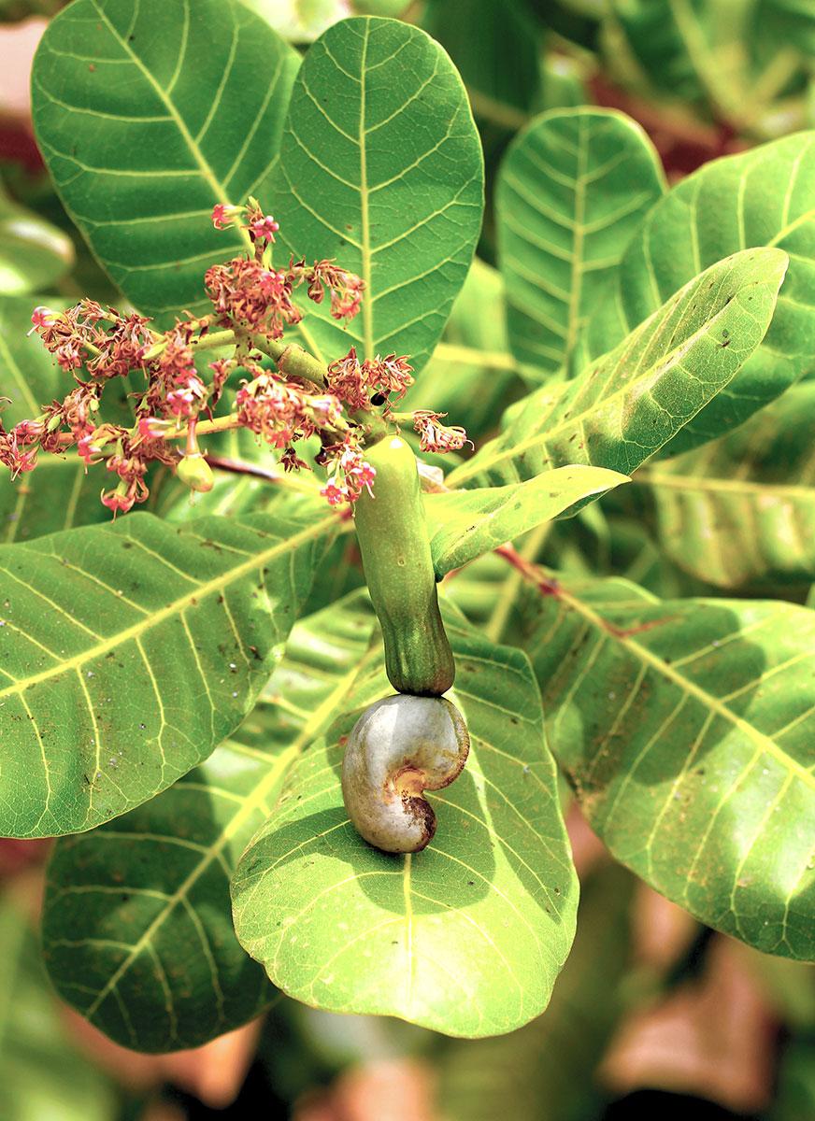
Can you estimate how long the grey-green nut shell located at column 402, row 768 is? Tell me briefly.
Maybe 30 mm.
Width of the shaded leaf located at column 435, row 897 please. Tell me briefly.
About 69 mm across.
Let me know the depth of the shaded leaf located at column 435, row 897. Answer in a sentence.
That's 328 mm.
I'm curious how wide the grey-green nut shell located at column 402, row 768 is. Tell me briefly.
Approximately 21 mm.
